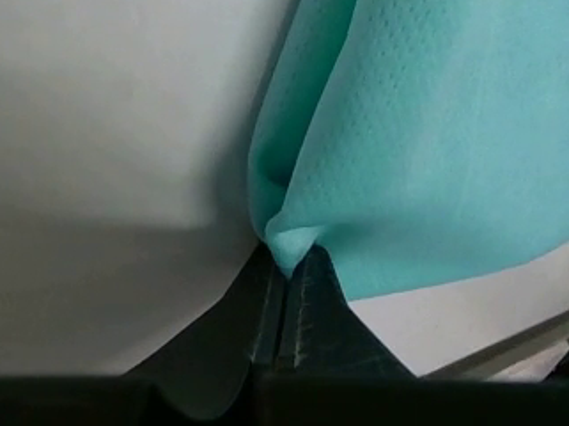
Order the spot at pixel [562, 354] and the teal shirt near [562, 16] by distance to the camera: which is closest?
teal shirt near [562, 16]

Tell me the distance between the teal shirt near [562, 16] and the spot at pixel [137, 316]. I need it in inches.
4.4

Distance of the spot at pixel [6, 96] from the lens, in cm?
8.7

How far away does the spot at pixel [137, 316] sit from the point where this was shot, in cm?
13.5

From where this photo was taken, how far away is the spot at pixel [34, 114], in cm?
9.1

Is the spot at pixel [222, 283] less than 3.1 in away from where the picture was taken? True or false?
False.

